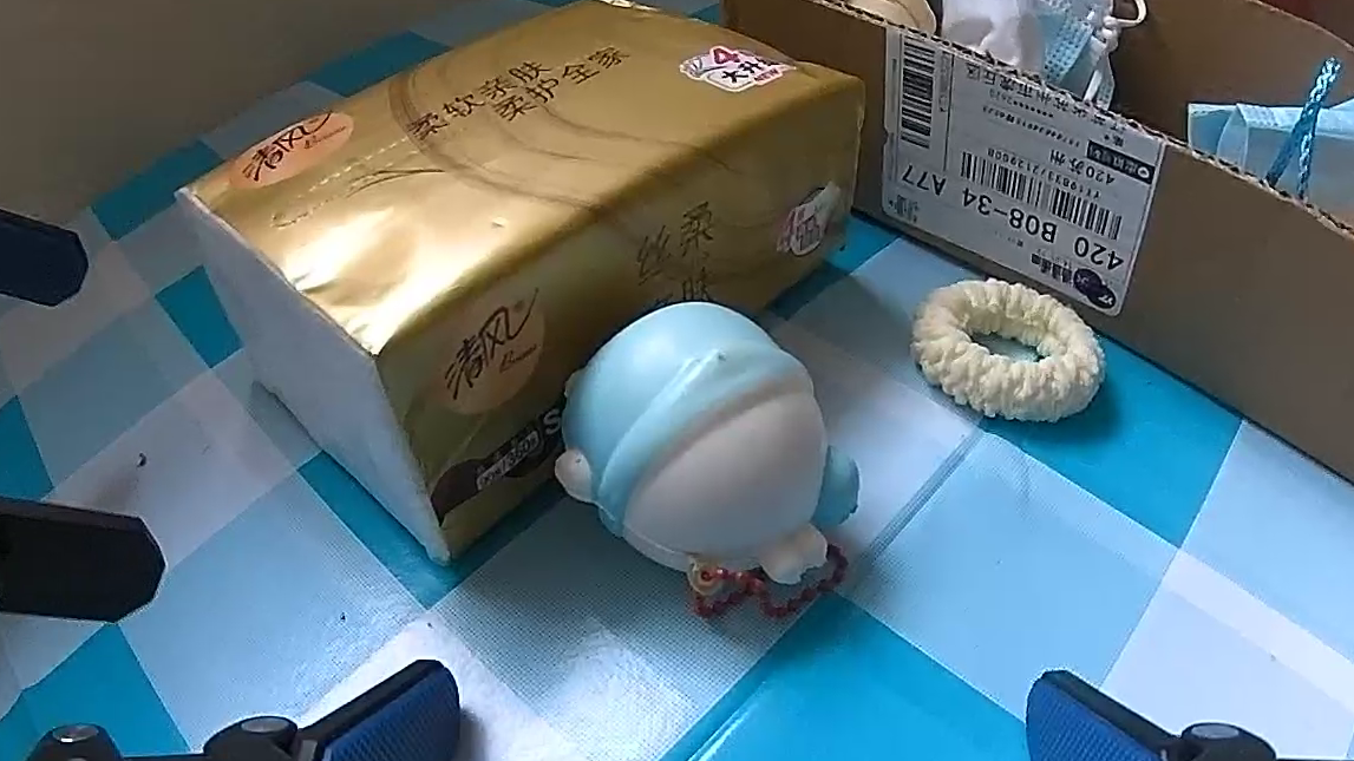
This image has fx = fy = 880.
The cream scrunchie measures 4.6 cm across.
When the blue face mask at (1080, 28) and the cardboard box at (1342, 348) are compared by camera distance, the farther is the blue face mask.
